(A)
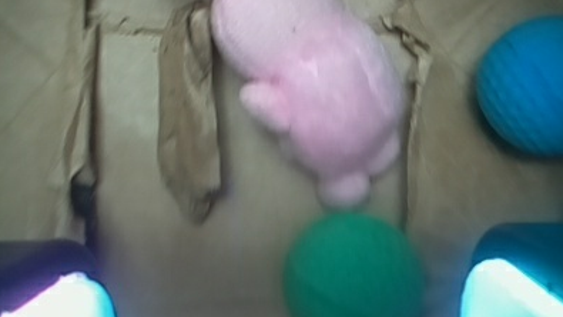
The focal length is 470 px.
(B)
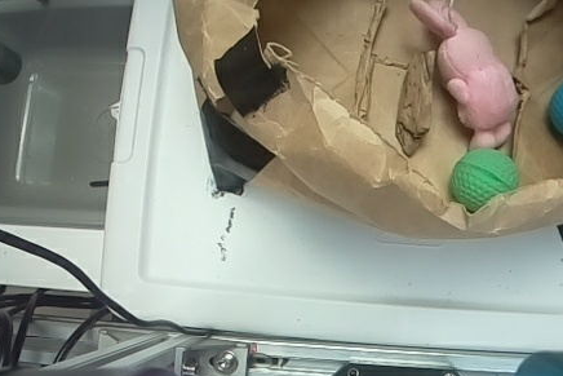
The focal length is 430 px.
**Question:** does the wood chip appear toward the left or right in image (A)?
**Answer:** Left

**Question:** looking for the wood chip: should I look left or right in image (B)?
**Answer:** Right

